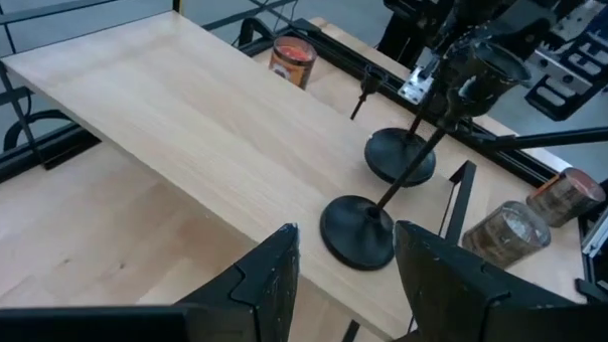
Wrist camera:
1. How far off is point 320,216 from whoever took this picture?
271 mm
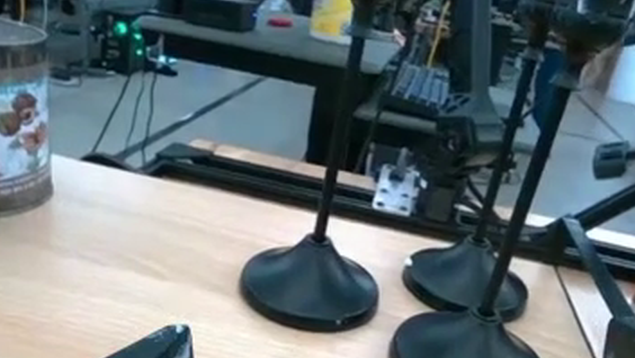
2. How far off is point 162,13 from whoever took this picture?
1198 mm
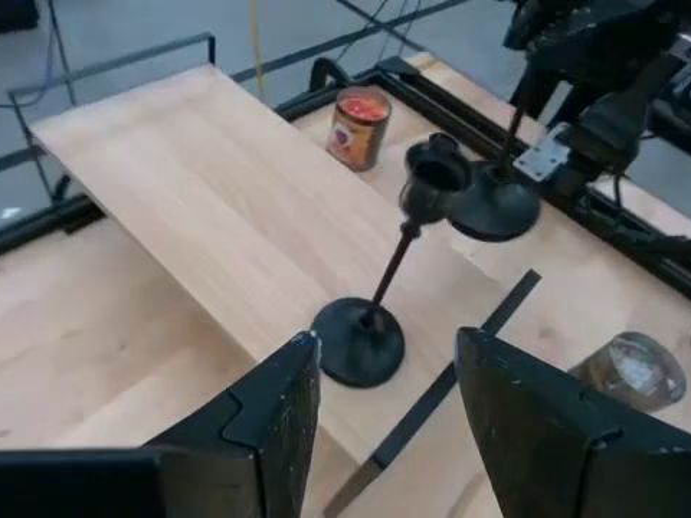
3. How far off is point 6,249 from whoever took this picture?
475 mm
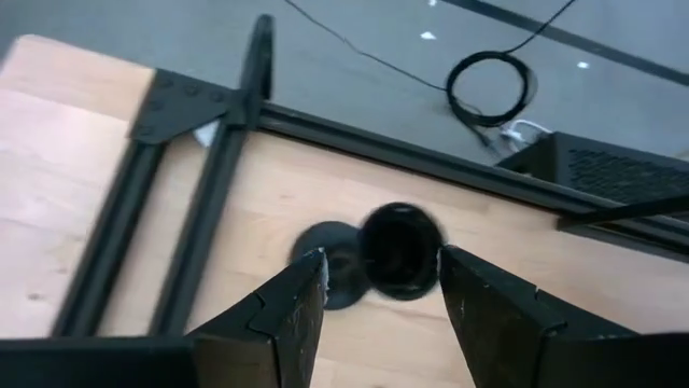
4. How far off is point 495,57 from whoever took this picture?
1115 mm
